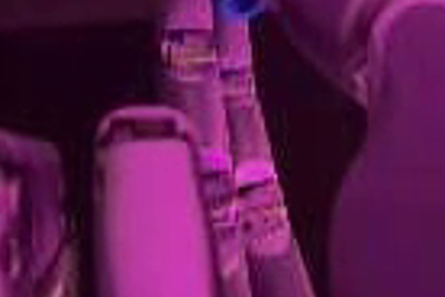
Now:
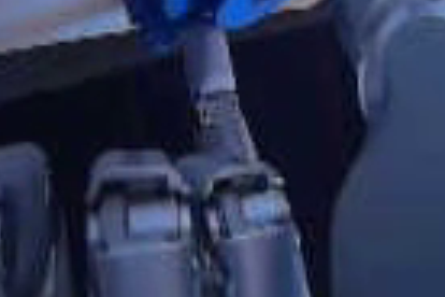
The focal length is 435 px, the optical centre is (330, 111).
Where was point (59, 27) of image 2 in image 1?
out of view
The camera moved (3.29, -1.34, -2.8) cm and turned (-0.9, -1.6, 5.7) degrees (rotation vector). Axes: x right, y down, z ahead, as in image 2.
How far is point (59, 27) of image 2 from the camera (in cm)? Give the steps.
Match in image 1: out of view, so can't triangulate
Depth by eye ≈ 14.7 cm
